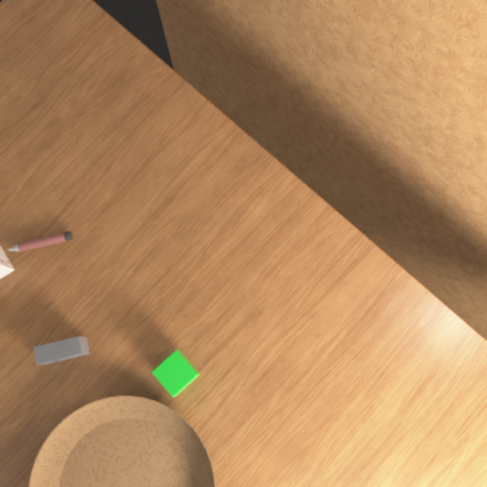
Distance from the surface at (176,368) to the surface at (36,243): 27 centimetres
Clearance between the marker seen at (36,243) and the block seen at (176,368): 22 centimetres
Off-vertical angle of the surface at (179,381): 90°
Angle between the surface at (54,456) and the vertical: 61°
